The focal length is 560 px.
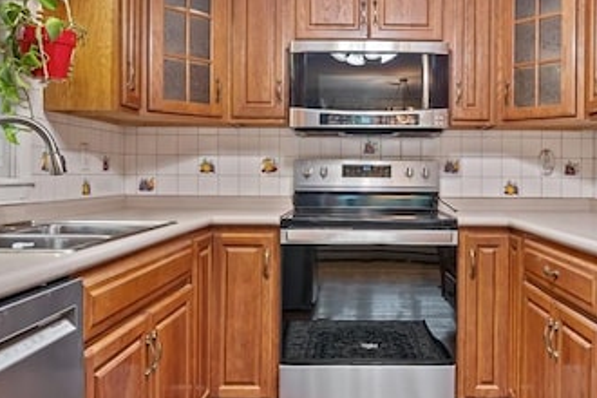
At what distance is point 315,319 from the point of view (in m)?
2.32

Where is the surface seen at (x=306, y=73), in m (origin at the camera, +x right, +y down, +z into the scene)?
(0.05, -0.57, 2.54)

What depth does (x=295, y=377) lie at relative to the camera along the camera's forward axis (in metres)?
2.31

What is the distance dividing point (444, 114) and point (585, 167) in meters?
0.85

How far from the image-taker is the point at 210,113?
264 cm

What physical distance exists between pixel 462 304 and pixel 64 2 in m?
1.94

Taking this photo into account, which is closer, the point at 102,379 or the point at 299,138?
the point at 102,379

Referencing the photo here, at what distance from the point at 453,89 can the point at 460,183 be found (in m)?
0.51

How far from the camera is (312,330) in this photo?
91.5 inches

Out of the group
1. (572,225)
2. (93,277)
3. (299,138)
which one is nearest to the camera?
(93,277)

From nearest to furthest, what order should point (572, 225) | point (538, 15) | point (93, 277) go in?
point (93, 277) < point (572, 225) < point (538, 15)

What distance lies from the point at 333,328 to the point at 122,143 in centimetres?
143

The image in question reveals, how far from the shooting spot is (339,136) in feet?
9.25

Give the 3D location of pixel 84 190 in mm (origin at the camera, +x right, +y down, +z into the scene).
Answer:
(-909, -39, 2571)

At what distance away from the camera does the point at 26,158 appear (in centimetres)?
219

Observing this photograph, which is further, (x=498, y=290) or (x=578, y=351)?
(x=498, y=290)

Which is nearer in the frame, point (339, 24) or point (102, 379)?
point (102, 379)

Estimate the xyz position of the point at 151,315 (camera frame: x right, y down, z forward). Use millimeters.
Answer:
(-420, 339, 1727)

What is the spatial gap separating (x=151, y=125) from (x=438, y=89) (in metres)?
1.44

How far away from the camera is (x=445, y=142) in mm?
2781

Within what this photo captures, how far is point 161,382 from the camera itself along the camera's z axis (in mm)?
1822

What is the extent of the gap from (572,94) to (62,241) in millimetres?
1974

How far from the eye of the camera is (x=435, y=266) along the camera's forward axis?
2240mm
